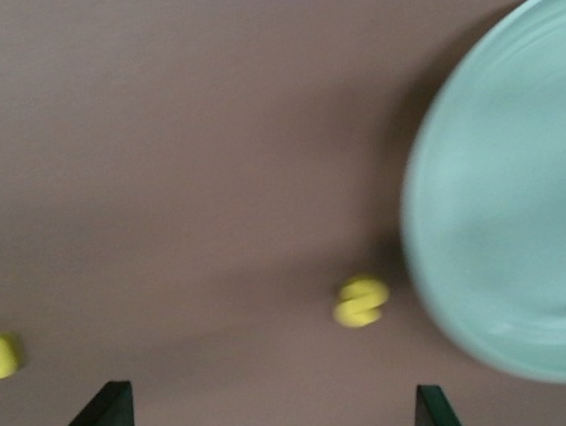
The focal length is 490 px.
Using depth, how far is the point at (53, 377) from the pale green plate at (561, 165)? 0.290 m
